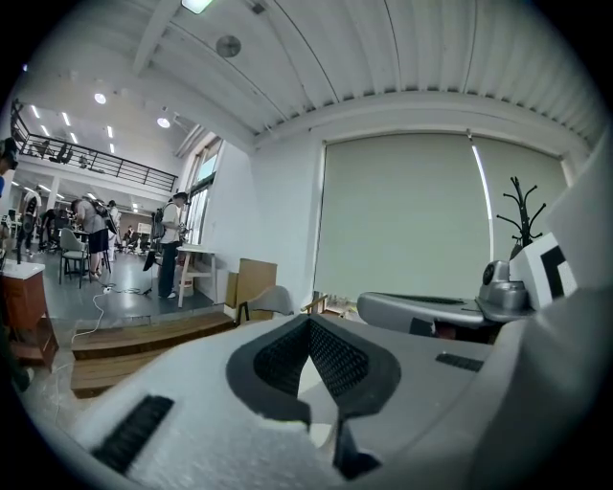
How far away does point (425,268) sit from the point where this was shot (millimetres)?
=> 1023 mm or so.
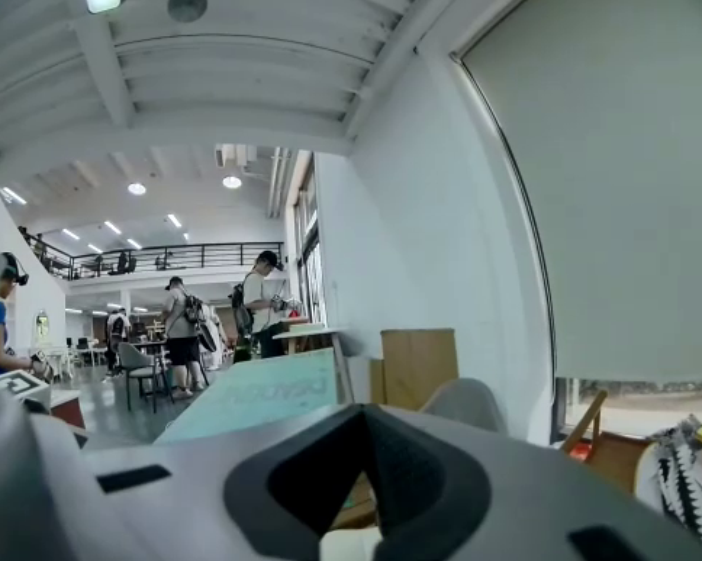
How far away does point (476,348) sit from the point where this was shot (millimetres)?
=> 816 mm or so.
